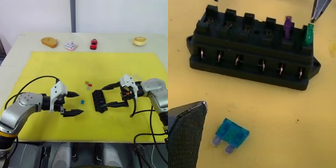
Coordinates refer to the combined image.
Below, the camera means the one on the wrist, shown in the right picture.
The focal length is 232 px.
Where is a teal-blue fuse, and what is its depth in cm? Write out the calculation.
Position in the image: (231, 133)
Edge pixels: (217, 129), (241, 144)
Span in pixels = √((241 − 217)² + (144 − 129)²) = 28 px
Physical span ≈ 1.7 cm
Distance = focal length × physical span / span in pixels = 232 × 1.7 / 28 = 14.1 cm
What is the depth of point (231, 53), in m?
0.176
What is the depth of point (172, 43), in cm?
19.4
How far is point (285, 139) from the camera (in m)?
0.152
